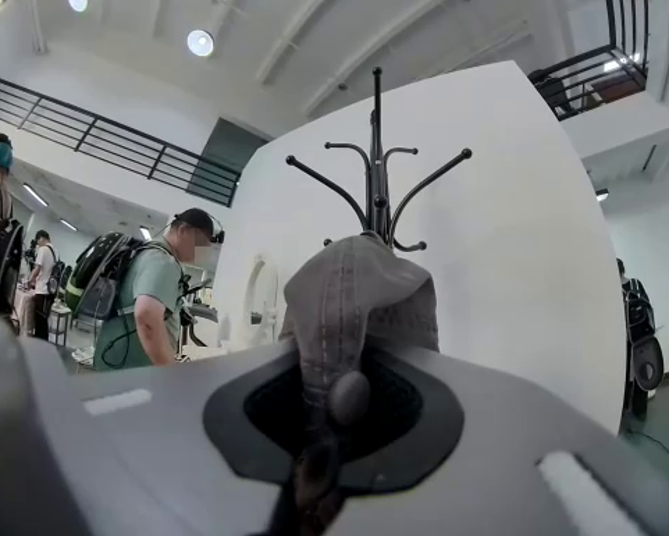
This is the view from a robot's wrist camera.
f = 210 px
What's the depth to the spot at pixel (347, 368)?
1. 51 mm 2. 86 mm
2. 86 mm
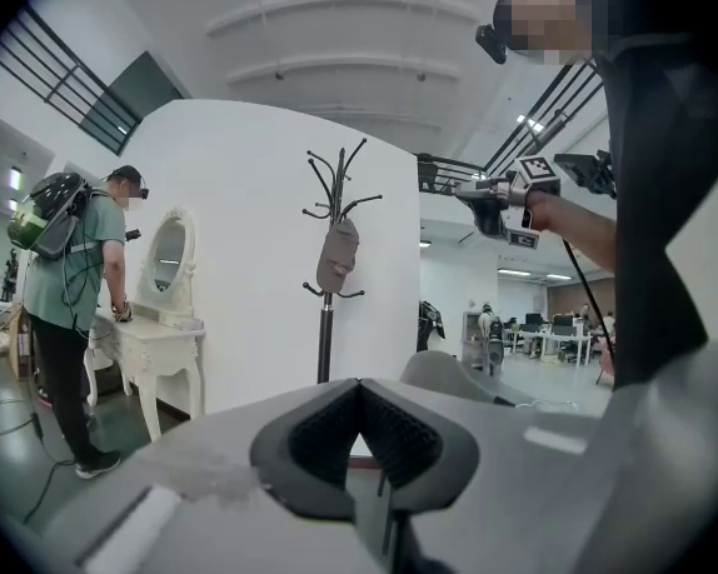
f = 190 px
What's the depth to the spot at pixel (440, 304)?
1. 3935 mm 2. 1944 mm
1. 3935 mm
